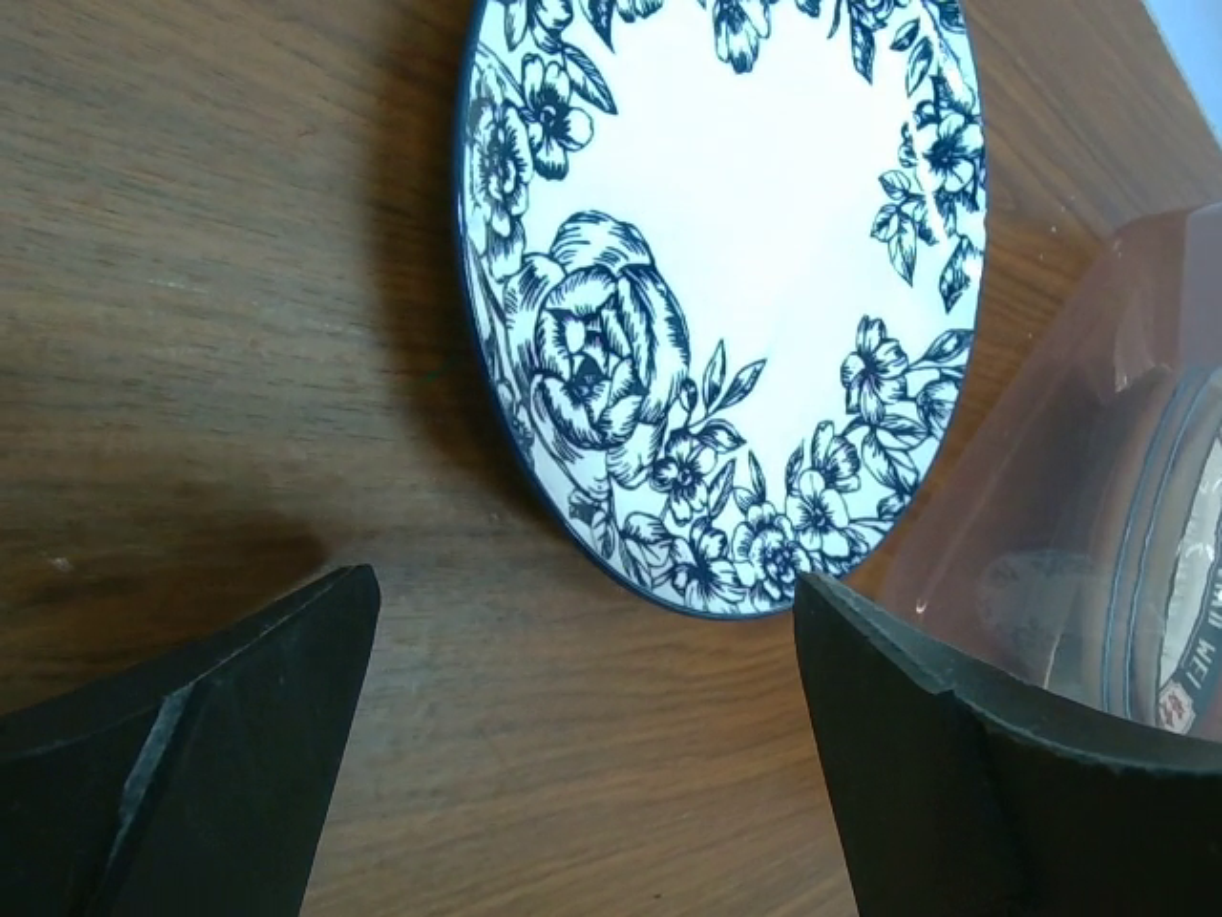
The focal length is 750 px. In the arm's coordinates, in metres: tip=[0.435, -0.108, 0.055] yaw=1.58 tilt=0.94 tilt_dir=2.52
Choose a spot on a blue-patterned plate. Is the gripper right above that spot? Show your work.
Blue-patterned plate: at (722, 195)
Where the gripper would land: (477, 547)
Gap right in the image ≈ 0.071 m
Gap up in the image ≈ 0.090 m
Image right, in the arm's axes = (cos(yaw), sin(yaw)) = (cos(1.58), sin(1.58)) = (-0.009, 1.000)
Image up, in the arm's axes = (-sin(yaw), cos(yaw)) = (-1.000, -0.009)
Move = gap right × image right + gap up × image up = 0.071 × (-0.009, 1.000) + 0.090 × (-1.000, -0.009) = (-0.091, 0.070) m
Target = tip + move = (0.435, -0.108) + (-0.091, 0.070) = (0.344, -0.038) m
Length of the move = √((-0.091)² + 0.070²) = 0.115 m
Lined up (within 0.02 m)? 0.115 ≥ 0.02, so no
